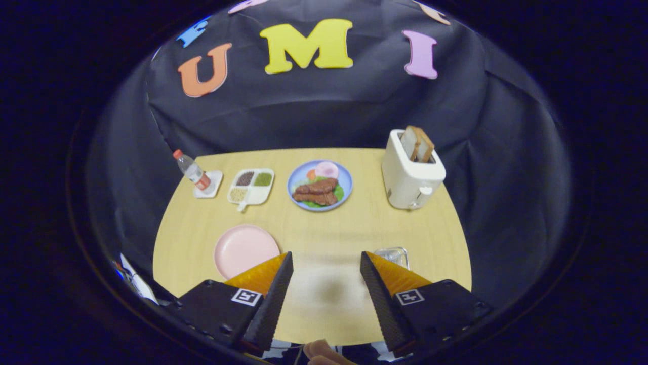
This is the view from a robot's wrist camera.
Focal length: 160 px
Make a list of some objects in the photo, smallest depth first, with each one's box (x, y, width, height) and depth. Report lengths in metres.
white toaster: [381, 129, 65, 81]; 0.370 m
pink plate: [214, 224, 65, 56]; 0.390 m
brown meat: [293, 192, 45, 14]; 0.464 m
brown meat: [295, 178, 43, 16]; 0.492 m
white divided tray: [227, 168, 47, 43]; 0.508 m
blue plate: [287, 160, 66, 52]; 0.553 m

